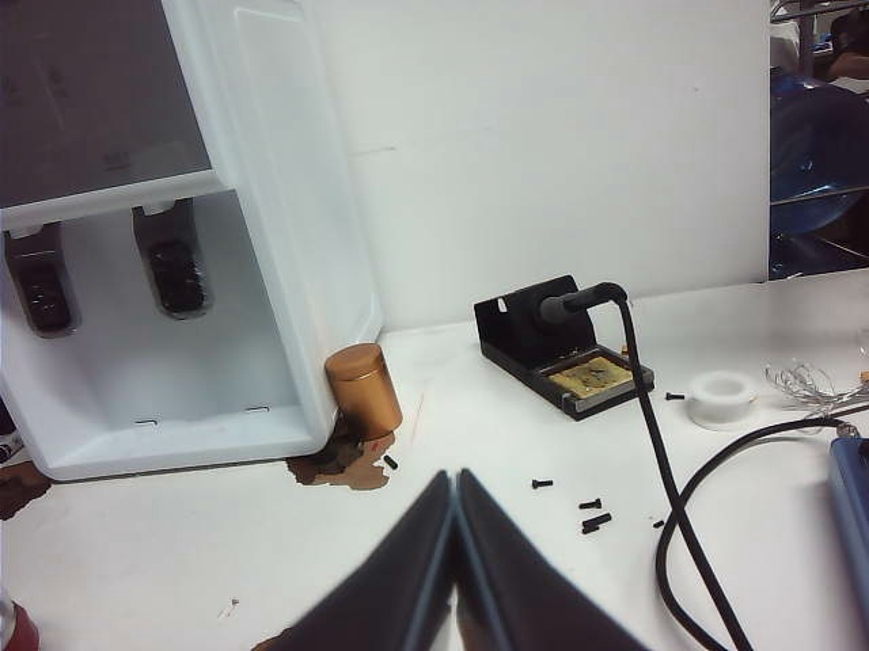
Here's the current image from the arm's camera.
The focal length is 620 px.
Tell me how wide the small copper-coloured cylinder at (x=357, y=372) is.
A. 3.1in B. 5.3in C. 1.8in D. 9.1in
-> C
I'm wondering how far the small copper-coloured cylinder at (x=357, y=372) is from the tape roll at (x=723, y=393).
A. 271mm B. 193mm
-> A
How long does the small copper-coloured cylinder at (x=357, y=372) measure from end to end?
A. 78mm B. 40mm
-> A
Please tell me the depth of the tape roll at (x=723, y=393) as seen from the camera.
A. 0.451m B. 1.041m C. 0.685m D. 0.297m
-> A
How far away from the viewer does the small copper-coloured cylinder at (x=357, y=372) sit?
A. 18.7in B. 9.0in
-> A
